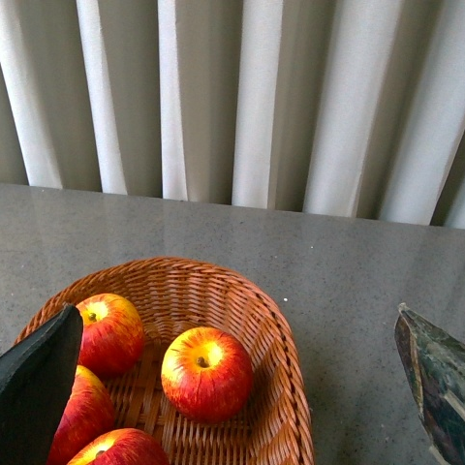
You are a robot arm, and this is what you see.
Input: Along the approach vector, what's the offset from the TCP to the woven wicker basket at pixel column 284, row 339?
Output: 159 mm
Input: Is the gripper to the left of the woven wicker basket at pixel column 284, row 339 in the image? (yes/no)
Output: yes
